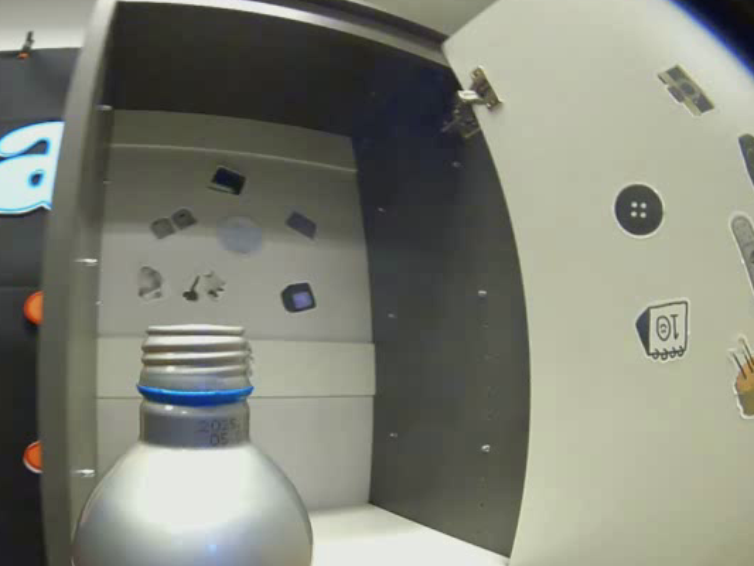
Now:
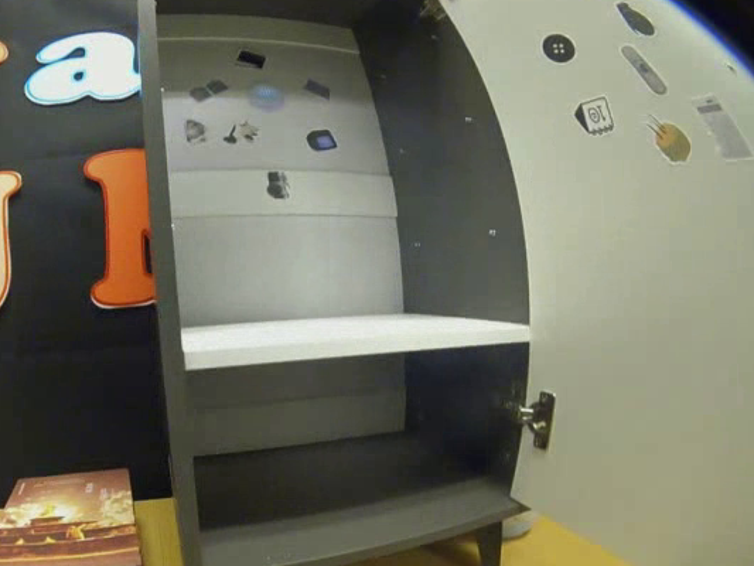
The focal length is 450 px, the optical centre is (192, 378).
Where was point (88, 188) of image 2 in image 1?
[27, 332]
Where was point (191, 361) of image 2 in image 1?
out of view
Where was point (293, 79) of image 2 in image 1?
[275, 211]
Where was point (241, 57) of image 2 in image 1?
[216, 177]
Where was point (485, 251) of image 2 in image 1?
[474, 457]
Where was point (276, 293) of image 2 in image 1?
hidden
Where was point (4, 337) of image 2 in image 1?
out of view
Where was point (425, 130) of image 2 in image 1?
[424, 294]
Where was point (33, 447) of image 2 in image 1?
out of view
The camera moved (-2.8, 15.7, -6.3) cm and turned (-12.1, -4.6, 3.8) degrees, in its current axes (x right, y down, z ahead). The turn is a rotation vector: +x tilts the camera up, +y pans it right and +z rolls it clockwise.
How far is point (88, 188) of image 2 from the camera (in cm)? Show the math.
In image 1: (27, 332)
Lens distortion: too large to triangulate
Depth ≈ 67.3 cm
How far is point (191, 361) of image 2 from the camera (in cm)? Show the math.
In image 1: out of view, so can't triangulate
Depth ≈ 31.4 cm
